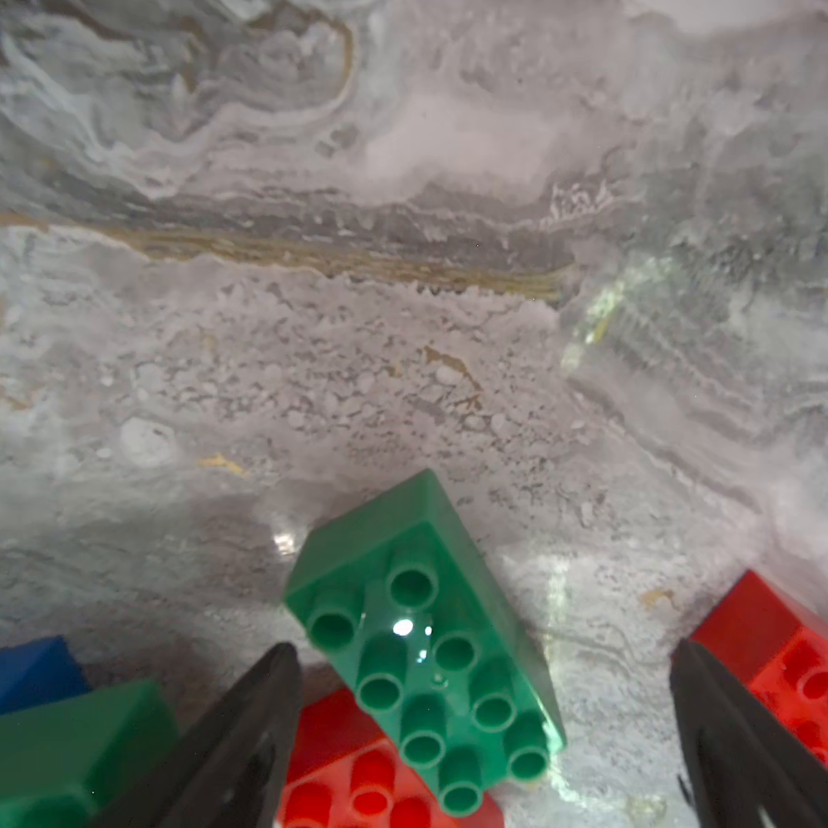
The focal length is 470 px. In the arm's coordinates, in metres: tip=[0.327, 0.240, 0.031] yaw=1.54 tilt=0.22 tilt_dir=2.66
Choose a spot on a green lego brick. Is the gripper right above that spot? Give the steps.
Green lego brick: pixel (395, 599)
Going straight down, the gripper lands at: (484, 671)
Gap right in the picture ≈ -0.016 m
Gap up in the picture ≈ 0.022 m
Picture right, in the arm's axes = (cos(yaw), sin(yaw)) = (cos(1.54), sin(1.54)) = (0.031, 1.000)
Picture up, in the arm's axes = (-sin(yaw), cos(yaw)) = (-1.000, 0.031)
Move = gap right · picture right + gap up · picture up = -0.016 · (0.031, 1.000) + 0.022 · (-1.000, 0.031) = (-0.022, -0.015) m
Target = tip + move = (0.327, 0.240) + (-0.022, -0.015) = (0.305, 0.225) m
Distance to move = √((-0.022)² + (-0.015)²) = 0.027 m
Lined up (within 0.02 m)? 0.027 ≥ 0.02, so no
